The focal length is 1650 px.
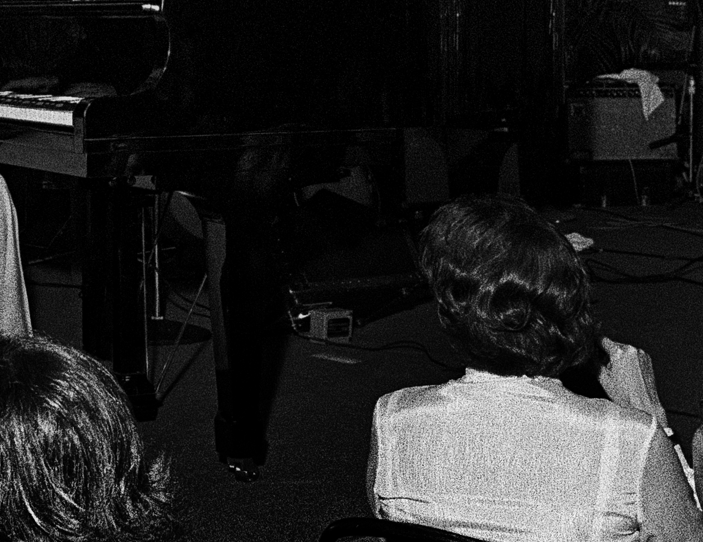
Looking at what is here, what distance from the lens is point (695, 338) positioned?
517cm

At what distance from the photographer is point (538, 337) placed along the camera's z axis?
2.28 m

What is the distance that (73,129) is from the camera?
11.0 ft

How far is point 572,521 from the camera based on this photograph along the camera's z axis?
7.02ft

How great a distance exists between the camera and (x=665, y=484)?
213 cm

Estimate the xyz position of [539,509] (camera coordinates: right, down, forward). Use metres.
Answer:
(0.24, 0.30, 2.15)

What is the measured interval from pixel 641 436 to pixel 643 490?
0.22 ft

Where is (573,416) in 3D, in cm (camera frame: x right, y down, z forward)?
(28, 19, 215)

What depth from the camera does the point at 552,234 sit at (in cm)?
238

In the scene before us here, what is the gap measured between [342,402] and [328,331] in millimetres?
341

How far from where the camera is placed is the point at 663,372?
4708 mm

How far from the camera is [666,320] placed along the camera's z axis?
5.45 metres

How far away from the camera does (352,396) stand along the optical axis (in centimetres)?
433

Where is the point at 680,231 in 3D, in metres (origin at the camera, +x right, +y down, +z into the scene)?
(1.50, -0.18, 7.57)

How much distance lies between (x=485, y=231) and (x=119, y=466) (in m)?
1.00

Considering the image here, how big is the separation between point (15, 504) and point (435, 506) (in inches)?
35.9
